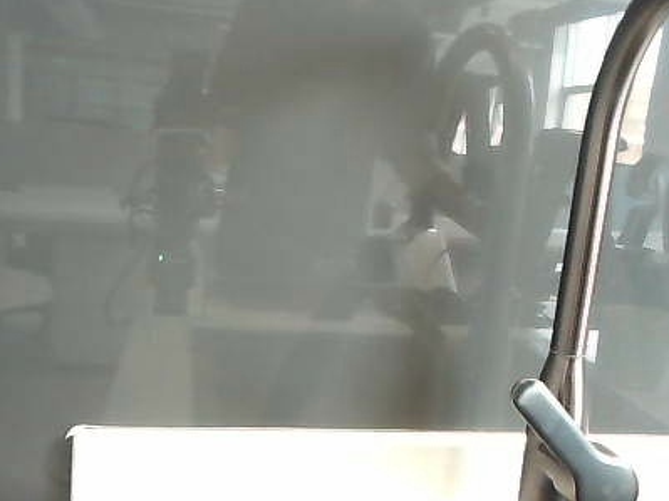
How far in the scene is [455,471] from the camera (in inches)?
22.66

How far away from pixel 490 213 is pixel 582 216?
8.7 centimetres

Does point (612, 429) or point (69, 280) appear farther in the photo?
point (612, 429)

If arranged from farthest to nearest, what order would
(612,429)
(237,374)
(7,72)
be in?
1. (612,429)
2. (237,374)
3. (7,72)

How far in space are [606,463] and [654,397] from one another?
0.197m

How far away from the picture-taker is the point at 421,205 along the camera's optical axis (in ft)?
1.855

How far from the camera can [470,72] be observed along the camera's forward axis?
55.8cm

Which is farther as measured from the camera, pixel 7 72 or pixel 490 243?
pixel 490 243

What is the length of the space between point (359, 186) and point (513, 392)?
7.35 inches

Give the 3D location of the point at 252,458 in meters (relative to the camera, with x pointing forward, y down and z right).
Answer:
(0.543, 0.150, -0.059)

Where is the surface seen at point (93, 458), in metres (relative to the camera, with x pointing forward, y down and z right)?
(0.517, 0.143, -0.166)

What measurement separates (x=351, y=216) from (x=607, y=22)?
0.237 metres

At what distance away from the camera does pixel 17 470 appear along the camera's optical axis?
525mm

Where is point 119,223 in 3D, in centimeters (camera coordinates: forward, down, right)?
(51.9, -1.8, -14.6)

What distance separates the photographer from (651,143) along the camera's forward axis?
0.599 m

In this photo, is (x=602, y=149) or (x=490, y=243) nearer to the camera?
(x=602, y=149)

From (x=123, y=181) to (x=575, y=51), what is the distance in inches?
13.37

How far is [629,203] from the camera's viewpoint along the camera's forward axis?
60.3 cm

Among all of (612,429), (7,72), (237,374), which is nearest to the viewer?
(7,72)

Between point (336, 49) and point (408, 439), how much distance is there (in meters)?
0.293

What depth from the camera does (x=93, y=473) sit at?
518 mm

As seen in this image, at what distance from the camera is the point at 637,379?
2.055 ft

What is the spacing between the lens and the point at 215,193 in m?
0.530
